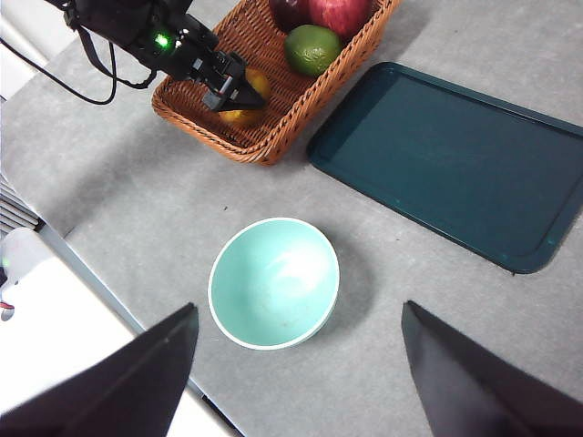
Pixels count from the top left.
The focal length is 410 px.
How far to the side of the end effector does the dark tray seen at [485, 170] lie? Right 183 mm.
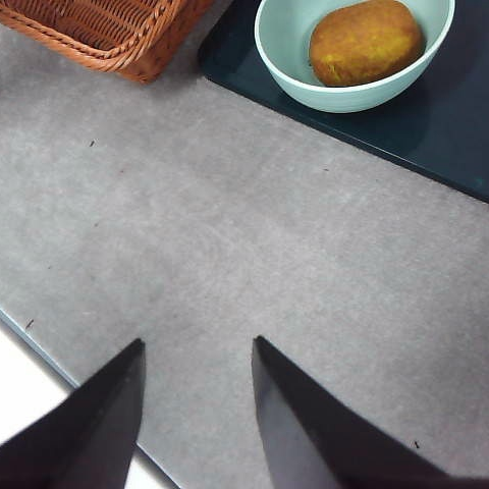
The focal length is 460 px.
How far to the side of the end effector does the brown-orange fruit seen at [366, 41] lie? Right 108 mm.
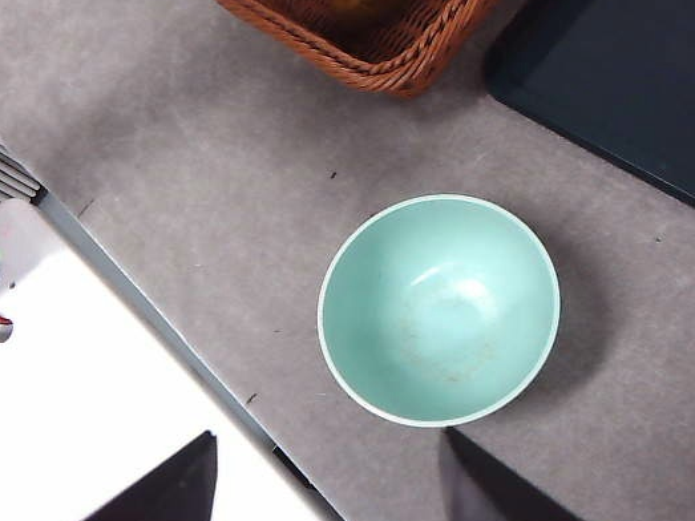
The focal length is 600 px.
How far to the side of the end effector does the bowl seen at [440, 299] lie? Right 66 mm.
